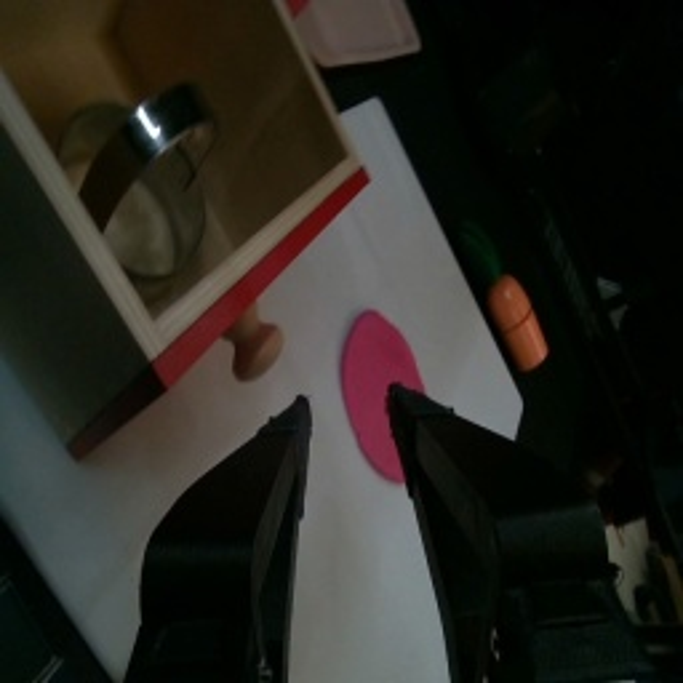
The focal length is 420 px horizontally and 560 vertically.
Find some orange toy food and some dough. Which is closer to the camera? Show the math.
Orange toy food: at (516, 318), depth ≈ 41.0 cm
Dough: at (380, 430), depth ≈ 26.2 cm
Depths: 26.2 < 41.0
Closer to the camera: dough
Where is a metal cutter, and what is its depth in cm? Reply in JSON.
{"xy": [150, 164], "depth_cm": 11.9}
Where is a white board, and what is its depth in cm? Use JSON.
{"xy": [441, 281], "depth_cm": 37.0}
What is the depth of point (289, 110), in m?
0.163
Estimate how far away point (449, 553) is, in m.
0.110
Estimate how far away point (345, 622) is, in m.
0.216
